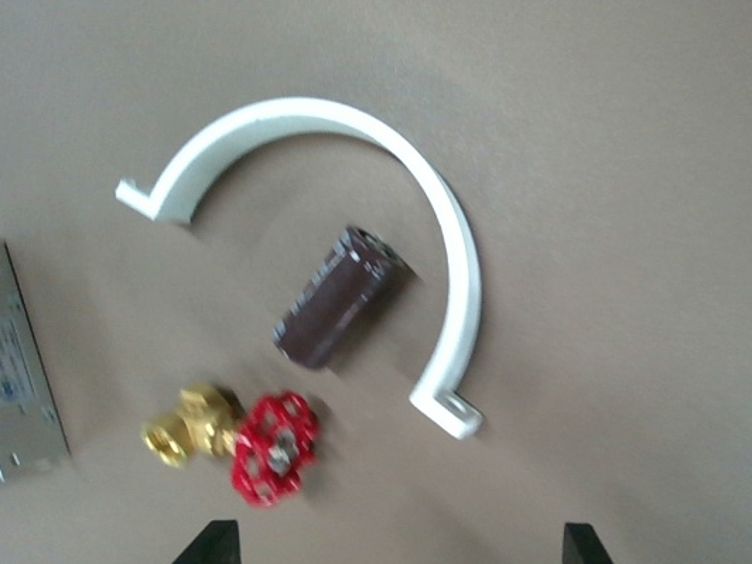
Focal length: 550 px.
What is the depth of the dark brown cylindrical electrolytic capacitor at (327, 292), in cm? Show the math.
True size ≈ 2.4 cm
Edge pixels: (311, 280), (357, 316)
Size in pixels = √((357 − 311)² + (316 − 280)²) = 58 px
Depth = focal length × true size / size in pixels = 550 × 2.4 / 58 = 22.8 cm
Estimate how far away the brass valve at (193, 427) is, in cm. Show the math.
True size ≈ 3.2 cm
Edge pixels: (175, 408), (221, 456)
Size in pixels = √((221 − 175)² + (456 − 408)²) = 66 px
Depth = focal length × true size / size in pixels = 550 × 3.2 / 66 = 26.7 cm
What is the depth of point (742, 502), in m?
0.225
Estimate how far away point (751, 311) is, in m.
0.217
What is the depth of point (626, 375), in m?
0.231
